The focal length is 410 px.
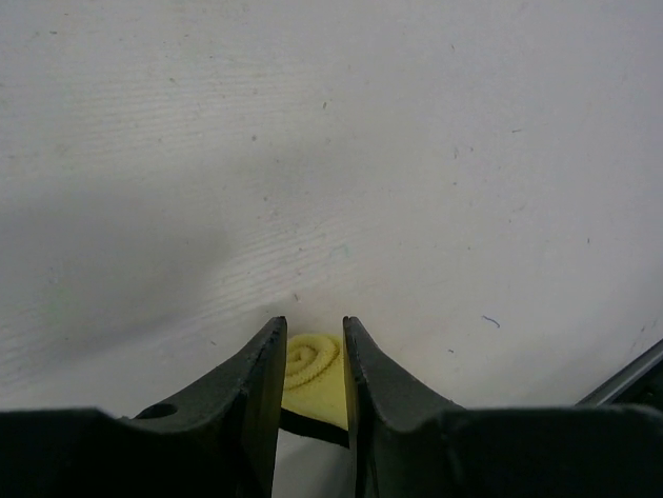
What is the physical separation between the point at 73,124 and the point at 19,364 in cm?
10.2

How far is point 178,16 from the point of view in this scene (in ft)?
0.590

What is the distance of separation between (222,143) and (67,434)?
18.0 centimetres

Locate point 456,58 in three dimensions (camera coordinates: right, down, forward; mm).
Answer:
(79, -121, 259)

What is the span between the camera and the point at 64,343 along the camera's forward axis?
0.178m

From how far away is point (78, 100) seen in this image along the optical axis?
16.7 centimetres

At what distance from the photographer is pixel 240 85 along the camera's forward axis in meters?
0.197

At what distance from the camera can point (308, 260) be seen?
23.0 cm

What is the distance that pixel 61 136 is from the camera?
0.166 metres

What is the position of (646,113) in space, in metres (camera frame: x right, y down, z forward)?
(0.298, -0.128, 0.379)

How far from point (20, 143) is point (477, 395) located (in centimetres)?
32.6

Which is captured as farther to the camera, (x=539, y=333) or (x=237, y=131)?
(x=539, y=333)

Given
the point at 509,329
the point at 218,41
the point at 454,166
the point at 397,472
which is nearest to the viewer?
the point at 397,472

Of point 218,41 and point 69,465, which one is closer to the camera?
point 69,465

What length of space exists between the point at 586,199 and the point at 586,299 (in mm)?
96

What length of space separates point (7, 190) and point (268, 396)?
0.139 metres

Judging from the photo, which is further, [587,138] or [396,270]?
[587,138]

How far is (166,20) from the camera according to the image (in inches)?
7.01

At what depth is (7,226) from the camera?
16.3 centimetres

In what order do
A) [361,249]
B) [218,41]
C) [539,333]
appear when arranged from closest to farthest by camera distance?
[218,41] < [361,249] < [539,333]

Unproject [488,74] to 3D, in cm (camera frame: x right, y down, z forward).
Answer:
(10.6, -11.8, 27.4)

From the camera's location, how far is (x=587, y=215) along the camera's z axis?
0.357 m

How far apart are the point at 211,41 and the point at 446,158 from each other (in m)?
0.157
